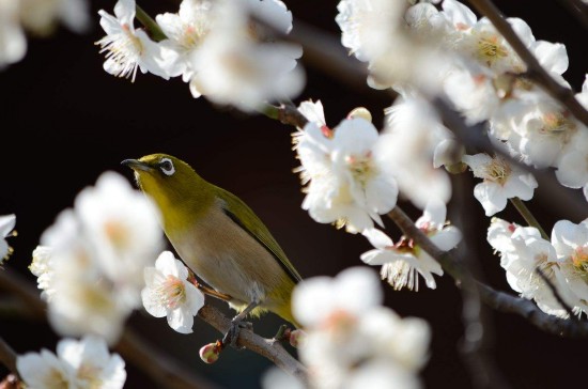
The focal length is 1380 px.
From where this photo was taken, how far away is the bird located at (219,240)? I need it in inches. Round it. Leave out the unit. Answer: 20
